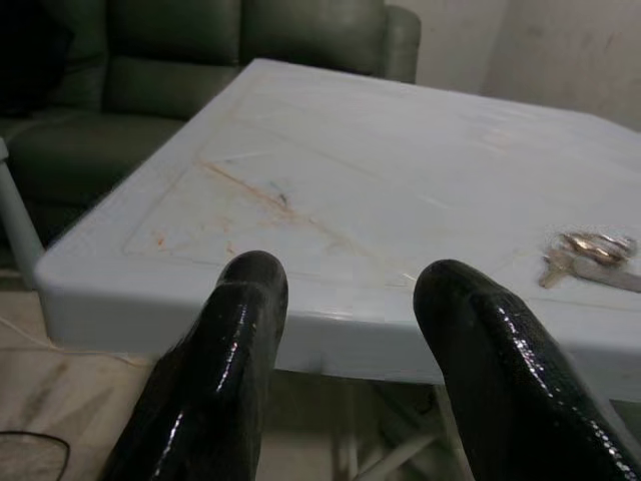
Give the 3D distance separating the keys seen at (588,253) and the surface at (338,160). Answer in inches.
8.6 inches
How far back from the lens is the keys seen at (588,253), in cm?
28.2 centimetres
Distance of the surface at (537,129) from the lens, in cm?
64.3 centimetres
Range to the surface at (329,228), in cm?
27.2 centimetres
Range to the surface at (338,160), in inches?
15.2 inches
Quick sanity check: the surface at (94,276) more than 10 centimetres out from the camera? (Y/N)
Y
